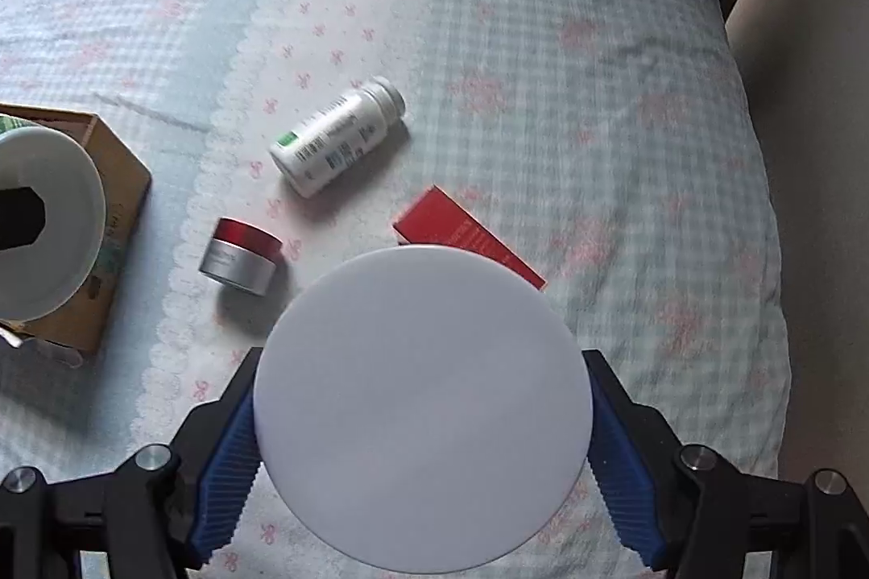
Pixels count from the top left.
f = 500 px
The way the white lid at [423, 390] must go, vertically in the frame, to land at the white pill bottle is up.
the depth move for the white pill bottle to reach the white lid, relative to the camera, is closer
